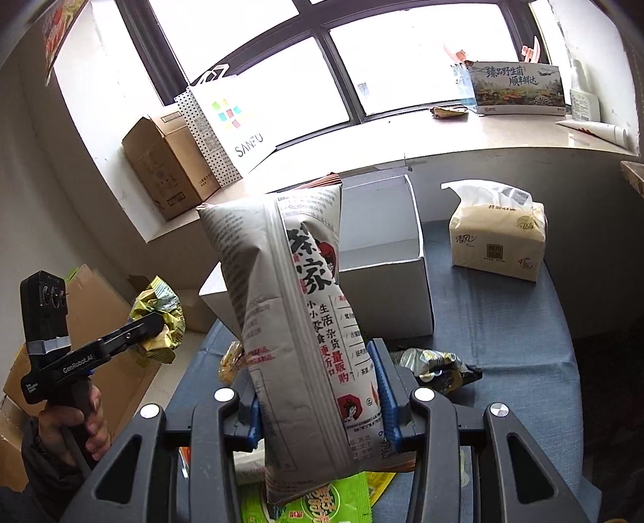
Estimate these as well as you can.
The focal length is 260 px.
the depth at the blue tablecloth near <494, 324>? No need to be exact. 10 in.
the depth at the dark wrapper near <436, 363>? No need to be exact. 8 in.
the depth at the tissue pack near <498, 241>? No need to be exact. 11 in.
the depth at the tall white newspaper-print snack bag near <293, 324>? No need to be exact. 4 in.
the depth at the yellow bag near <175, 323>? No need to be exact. 9 in.
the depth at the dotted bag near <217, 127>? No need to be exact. 30 in.
